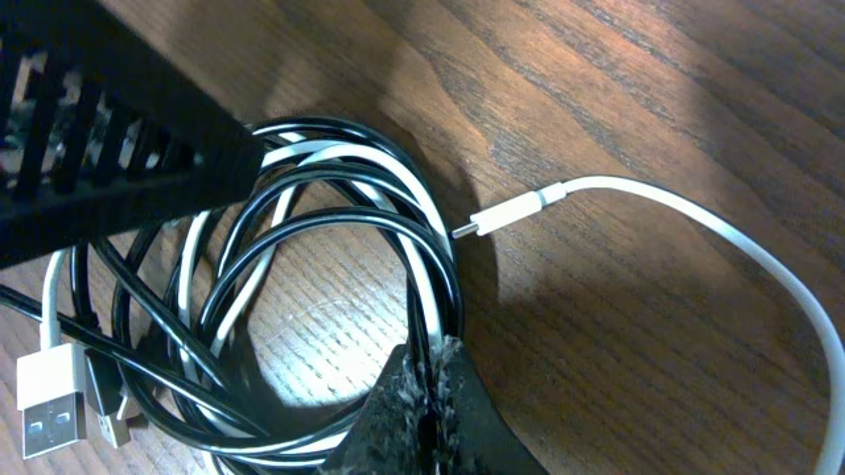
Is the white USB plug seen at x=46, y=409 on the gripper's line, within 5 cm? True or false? False.
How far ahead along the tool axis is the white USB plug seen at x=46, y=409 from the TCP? The axial distance from the jaws to the white USB plug seen at x=46, y=409 is 1.6 cm.
